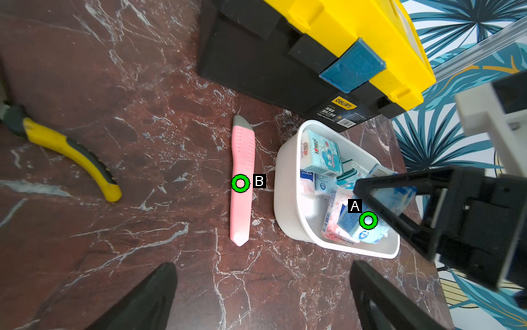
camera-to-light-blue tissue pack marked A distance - 0.21 m
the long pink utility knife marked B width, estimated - 0.03 m
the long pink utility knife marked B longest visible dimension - 0.16 m
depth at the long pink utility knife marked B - 0.23 m
